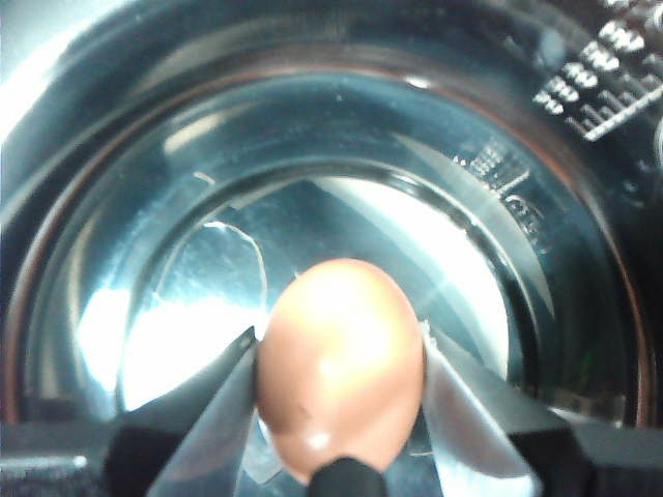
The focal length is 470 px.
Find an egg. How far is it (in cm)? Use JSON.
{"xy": [339, 368], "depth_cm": 10.9}
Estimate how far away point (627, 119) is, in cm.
11.3
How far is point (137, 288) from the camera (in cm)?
16.9
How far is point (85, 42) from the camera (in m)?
0.102
